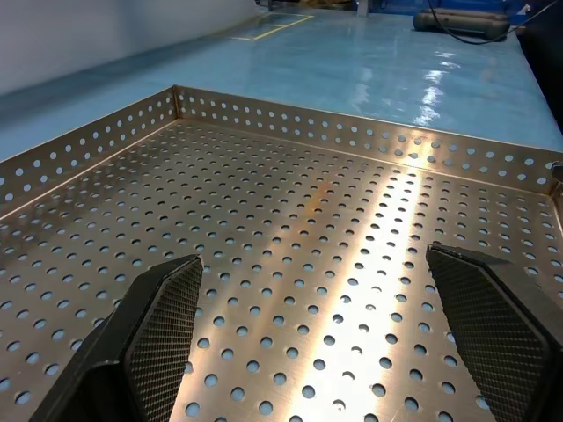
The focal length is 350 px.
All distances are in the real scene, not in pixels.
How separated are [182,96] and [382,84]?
317 millimetres

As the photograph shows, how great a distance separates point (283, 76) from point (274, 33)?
1.192ft

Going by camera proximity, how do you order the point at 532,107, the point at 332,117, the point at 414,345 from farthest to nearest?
the point at 532,107
the point at 332,117
the point at 414,345

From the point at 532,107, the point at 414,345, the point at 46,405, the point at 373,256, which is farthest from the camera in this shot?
the point at 532,107

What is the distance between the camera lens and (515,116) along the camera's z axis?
17.31 inches

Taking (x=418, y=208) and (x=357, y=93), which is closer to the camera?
(x=418, y=208)

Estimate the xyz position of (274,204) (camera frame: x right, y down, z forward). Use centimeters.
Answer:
(-0.6, -0.7, 28.3)

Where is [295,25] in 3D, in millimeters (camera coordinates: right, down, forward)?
(37, -512, 933)

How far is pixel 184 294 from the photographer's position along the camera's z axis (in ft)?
0.292

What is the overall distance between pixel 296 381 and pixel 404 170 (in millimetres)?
226

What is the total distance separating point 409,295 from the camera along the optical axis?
213 mm

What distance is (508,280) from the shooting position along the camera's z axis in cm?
7.3

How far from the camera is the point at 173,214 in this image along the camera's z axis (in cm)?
27.4

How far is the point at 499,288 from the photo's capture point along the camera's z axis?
0.072 meters

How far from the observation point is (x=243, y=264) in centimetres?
23.2

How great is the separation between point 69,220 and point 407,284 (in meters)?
0.253

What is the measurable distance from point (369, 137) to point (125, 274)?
0.244 m

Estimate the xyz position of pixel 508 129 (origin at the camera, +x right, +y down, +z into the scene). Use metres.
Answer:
(0.268, -0.100, 0.406)

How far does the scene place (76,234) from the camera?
0.838 feet

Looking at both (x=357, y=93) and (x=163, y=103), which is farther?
(x=357, y=93)

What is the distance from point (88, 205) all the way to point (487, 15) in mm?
943

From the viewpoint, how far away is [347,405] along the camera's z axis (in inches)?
6.41

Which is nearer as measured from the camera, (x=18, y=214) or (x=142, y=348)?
(x=142, y=348)
